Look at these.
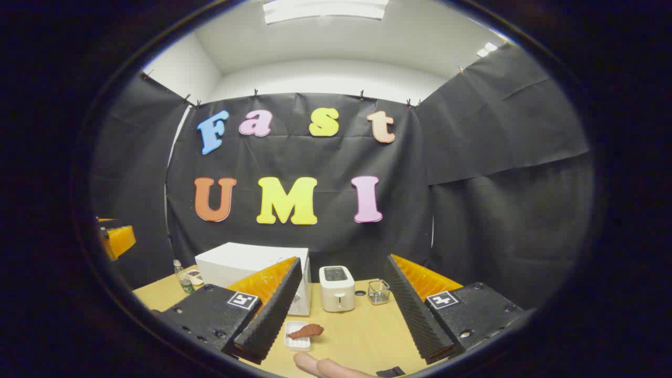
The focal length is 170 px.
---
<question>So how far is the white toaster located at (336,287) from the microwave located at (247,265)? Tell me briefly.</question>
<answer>Somewhere around 316 mm.</answer>
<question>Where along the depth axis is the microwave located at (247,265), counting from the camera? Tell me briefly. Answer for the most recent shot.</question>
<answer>Roughly 456 mm from the viewpoint.</answer>
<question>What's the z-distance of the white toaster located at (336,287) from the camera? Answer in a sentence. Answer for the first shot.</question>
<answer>I'd estimate 494 mm.</answer>
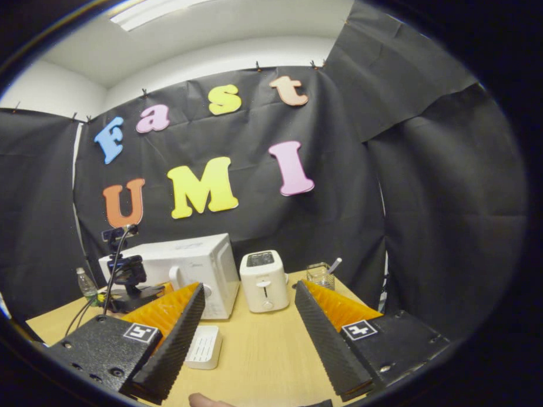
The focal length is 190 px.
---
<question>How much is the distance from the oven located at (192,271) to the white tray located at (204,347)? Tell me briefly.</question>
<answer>Straight line: 225 mm.</answer>
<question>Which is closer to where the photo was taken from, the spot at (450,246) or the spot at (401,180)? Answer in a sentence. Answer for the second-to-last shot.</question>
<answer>It's the spot at (450,246).</answer>
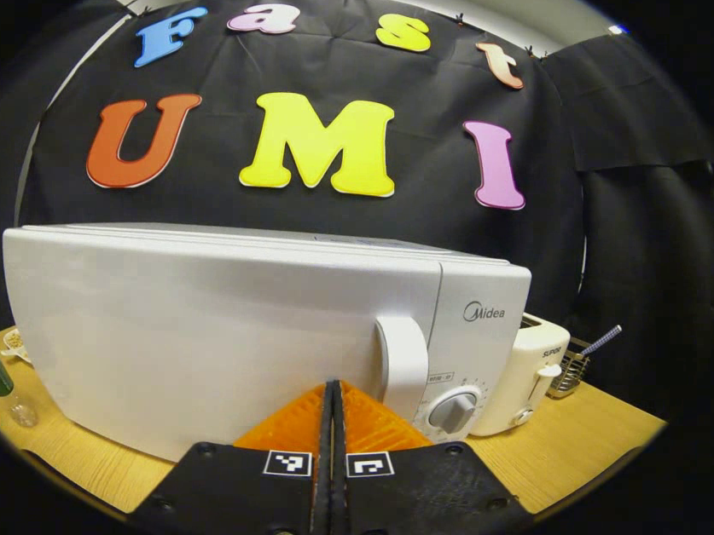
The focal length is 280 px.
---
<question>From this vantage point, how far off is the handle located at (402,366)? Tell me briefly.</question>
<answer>Maybe 116 mm.</answer>
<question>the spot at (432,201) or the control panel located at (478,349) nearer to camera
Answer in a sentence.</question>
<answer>It looks like the control panel located at (478,349) is nearer.</answer>
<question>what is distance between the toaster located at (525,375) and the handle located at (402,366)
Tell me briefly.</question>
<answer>190 mm</answer>
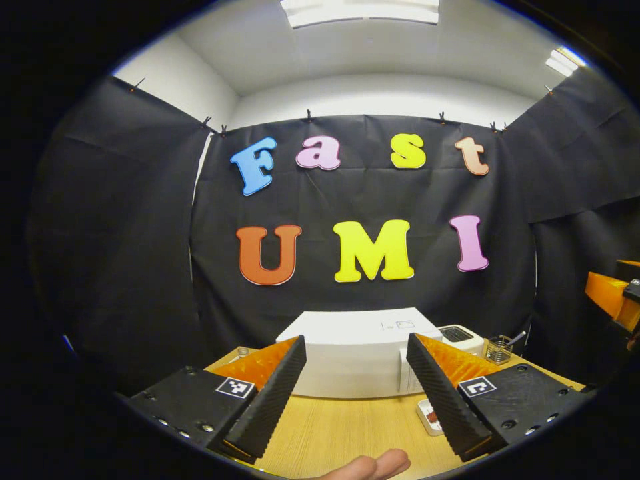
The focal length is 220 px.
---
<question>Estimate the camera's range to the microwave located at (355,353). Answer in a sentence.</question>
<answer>It's about 411 mm away.</answer>
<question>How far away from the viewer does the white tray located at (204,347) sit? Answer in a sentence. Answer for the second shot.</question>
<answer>It's 268 mm away.</answer>
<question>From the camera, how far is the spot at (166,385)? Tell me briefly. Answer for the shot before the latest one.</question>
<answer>Looks like 117 mm.</answer>
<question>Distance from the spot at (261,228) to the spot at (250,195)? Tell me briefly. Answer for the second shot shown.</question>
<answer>roughly 186 mm</answer>
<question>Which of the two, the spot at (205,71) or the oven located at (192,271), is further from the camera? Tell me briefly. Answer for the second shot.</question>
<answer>The spot at (205,71), I'd say.</answer>
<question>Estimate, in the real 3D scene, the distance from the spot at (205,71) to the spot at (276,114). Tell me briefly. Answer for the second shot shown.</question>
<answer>Somewhere around 733 mm.</answer>
